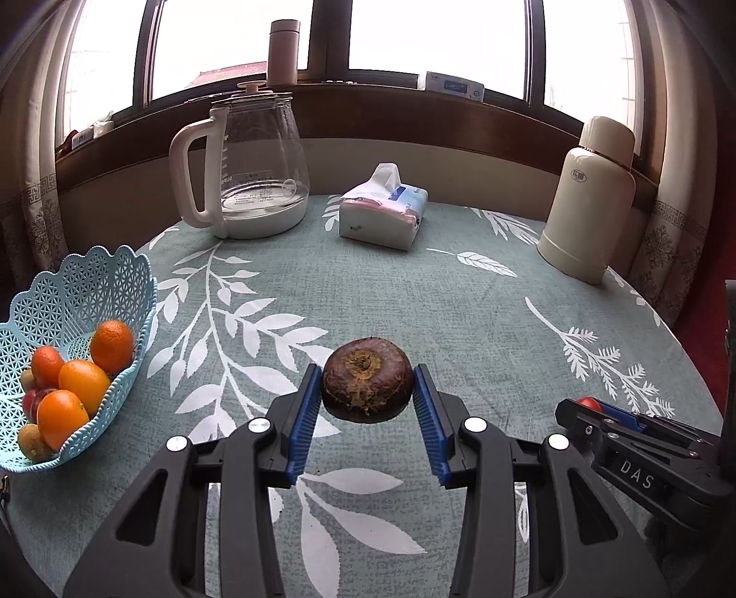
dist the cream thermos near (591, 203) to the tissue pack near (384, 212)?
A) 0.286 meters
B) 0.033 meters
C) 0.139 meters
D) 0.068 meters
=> A
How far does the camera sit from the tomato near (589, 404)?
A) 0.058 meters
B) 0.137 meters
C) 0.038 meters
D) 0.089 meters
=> B
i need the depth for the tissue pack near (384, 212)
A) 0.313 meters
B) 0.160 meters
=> A
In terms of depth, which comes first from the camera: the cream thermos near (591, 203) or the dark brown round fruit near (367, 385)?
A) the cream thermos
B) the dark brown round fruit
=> B
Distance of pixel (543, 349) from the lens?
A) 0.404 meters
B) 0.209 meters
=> B
